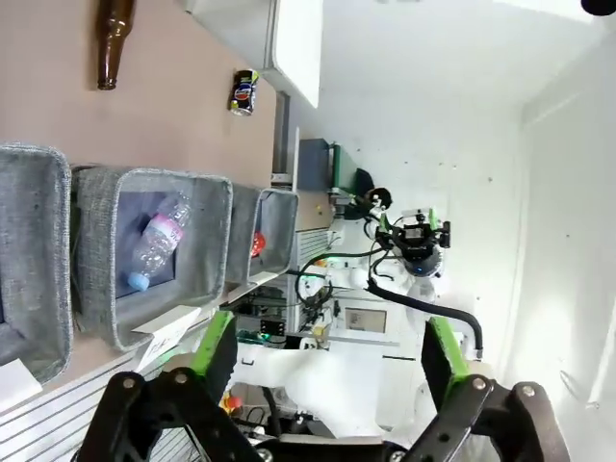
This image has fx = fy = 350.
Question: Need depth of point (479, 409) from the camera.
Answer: Approx. 84 mm

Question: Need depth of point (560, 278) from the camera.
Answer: Approx. 2221 mm

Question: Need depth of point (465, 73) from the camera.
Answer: Approx. 2531 mm

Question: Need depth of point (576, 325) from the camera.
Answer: Approx. 1921 mm

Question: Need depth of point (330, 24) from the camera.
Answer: Approx. 2183 mm

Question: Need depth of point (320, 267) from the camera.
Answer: Approx. 2398 mm

